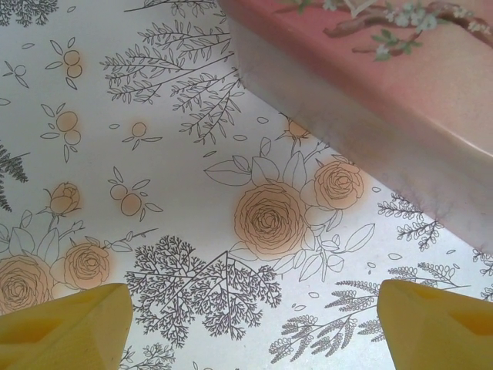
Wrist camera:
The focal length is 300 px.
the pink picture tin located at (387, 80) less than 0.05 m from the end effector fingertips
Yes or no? no
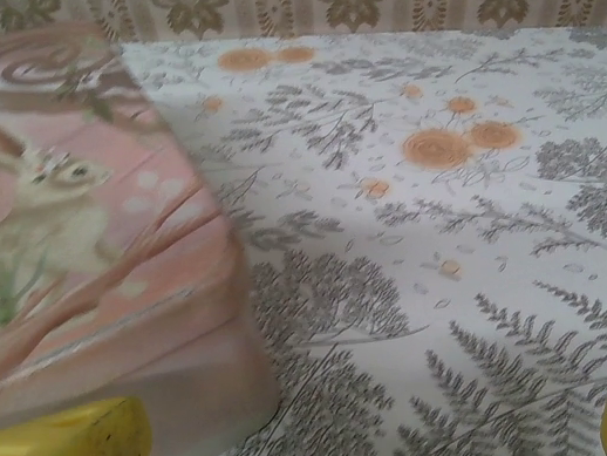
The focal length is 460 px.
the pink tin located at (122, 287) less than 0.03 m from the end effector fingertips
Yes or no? no
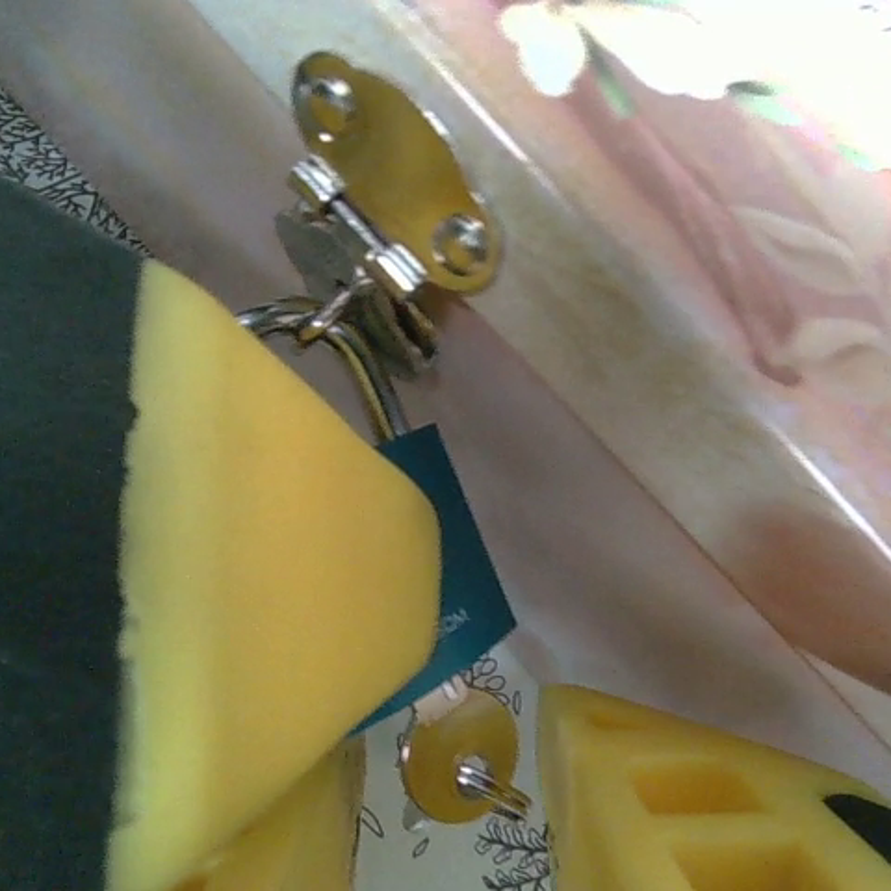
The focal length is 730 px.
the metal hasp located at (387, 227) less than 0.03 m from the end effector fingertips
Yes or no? no
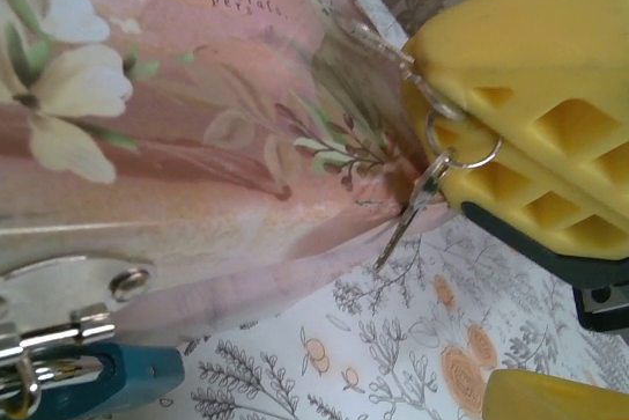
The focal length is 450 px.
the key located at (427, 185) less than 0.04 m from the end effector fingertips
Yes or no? no
